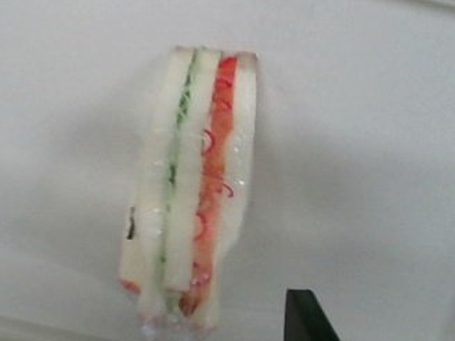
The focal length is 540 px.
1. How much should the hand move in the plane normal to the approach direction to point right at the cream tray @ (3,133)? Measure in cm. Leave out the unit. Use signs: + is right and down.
[-8.6, -2.1]
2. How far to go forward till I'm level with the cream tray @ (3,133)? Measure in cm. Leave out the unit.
16.0
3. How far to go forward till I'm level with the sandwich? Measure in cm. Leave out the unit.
7.7
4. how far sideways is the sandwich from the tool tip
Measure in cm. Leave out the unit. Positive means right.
2.0
